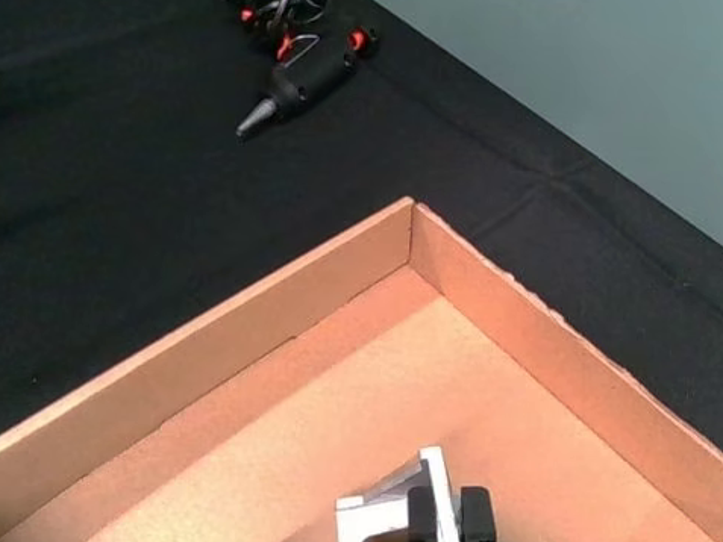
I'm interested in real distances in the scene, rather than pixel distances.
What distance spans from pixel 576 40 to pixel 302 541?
24.08 inches

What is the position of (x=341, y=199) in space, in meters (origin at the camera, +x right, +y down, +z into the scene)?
(-0.010, -0.037, 0.315)

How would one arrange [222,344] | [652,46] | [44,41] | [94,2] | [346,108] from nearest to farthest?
[222,344] → [346,108] → [44,41] → [94,2] → [652,46]

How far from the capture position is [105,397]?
0.667 ft

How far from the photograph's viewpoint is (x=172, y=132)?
13.63 inches

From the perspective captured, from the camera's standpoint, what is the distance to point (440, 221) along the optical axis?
0.820 feet

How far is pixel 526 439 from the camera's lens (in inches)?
9.03

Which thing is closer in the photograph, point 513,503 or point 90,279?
point 513,503

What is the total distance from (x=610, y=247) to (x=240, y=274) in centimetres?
18.3

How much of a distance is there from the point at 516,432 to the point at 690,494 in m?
0.066

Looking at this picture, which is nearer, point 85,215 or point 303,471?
point 303,471

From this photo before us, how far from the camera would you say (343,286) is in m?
0.260

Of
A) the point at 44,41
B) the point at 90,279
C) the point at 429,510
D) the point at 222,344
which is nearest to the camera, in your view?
the point at 429,510

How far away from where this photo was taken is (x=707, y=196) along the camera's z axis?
1.948 feet

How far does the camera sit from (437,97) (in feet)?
1.210

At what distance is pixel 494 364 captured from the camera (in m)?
0.251

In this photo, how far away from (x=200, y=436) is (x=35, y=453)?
2.18 inches

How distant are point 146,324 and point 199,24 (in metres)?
0.243

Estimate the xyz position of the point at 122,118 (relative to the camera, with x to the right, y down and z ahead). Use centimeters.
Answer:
(-13.6, -8.7, 35.3)

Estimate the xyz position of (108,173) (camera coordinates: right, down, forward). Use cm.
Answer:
(-13.2, -5.1, 32.4)

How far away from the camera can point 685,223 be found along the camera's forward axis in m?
0.305

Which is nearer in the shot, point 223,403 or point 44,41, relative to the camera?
point 223,403

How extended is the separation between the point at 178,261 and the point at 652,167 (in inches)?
21.35
